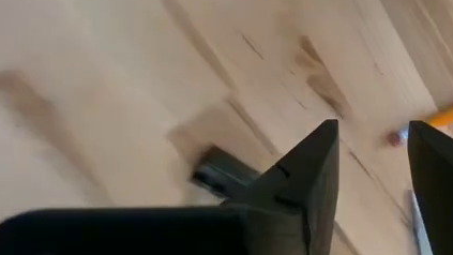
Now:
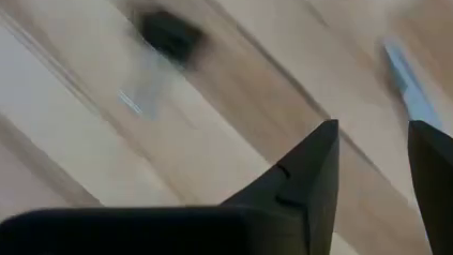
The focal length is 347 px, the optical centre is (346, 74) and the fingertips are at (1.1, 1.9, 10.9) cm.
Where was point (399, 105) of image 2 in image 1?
[414, 246]
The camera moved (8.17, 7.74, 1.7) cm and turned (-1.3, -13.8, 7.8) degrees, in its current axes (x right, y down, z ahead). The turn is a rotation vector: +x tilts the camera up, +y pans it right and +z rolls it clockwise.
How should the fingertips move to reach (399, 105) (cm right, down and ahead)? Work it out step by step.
Same point in image 1: (414, 246)
Lens distortion: small
Corrected for the turn = (414, 246) rotated by (1.3, 13.8, -7.8) degrees = (530, 234)
Parallax in x = 530 - 399 = 131 px
Pixels from centre = 530 - 346 = 184 px
Depth = (focal length · move right - pixels from centre · move ahead) / parallax = (347 · 8.17 - 184 · 1.7) / 131 = (2834.99 - 312.8) / 131 = 2522.19 / 131 = 19.3 cm
Right of the camera = (x - centre x) · depth / focal length = (399 - 346) · 19.3 / 347 = 2.9 cm
Down from the camera = (y - centre y) · depth / focal length = (105 - 74) · 19.3 / 347 = 1.7 cm
From the fingertips = (right, down, depth) - fingertips = (2.9, 1.7, 19.3) - (1.1, 1.9, 10.9) = (1.8, -0.2, 8.4) cm
Between the fingers? no
